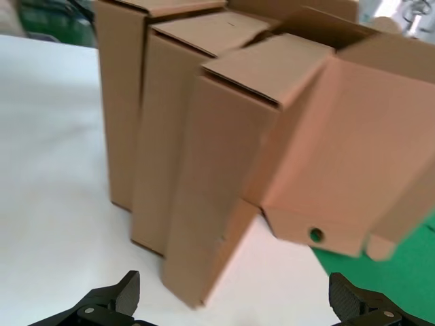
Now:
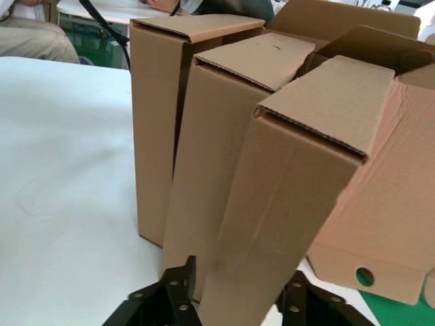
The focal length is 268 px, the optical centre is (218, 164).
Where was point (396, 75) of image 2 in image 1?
[336, 52]
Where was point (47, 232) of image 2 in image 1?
[20, 200]
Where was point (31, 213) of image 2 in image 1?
[3, 183]
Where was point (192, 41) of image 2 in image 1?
[153, 16]
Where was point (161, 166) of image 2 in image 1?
[128, 132]
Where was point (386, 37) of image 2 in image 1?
[327, 17]
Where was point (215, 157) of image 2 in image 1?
[173, 118]
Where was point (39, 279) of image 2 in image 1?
[15, 240]
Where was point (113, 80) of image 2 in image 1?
[82, 59]
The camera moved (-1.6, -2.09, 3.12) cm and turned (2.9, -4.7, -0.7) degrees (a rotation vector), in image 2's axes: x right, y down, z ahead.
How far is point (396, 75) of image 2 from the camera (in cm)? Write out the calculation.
In image 1: (336, 52)
Lens distortion: small
Corrected for the turn = (336, 52) rotated by (-2.9, 4.7, 0.7) degrees = (362, 65)
Disparity in x = 362 - 396 = -34 px
Pixels from centre = 362 - 218 = 144 px
Depth = (focal length * move right - pixels from centre * move ahead) / disparity = (268 * (-1.6) - 144 * 3.12) / (-34) = (-428.8 - 449.28) / (-34) = -878.08 / (-34) = 25.8 cm
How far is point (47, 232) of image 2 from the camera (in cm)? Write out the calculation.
In image 1: (20, 200)
Lens distortion: small
Corrected for the turn = (20, 200) rotated by (-2.9, 4.7, 0.7) degrees = (50, 209)
Disparity in y = 209 - 232 = -23 px
Pixels from centre = 209 - 164 = 45 px
Depth = (focal length * move down - pixels from centre * move ahead) / disparity = (268 * (-2.09) - 45 * 3.12) / (-23) = (-560.12 - 140.4) / (-23) = -700.52 / (-23) = 30.5 cm
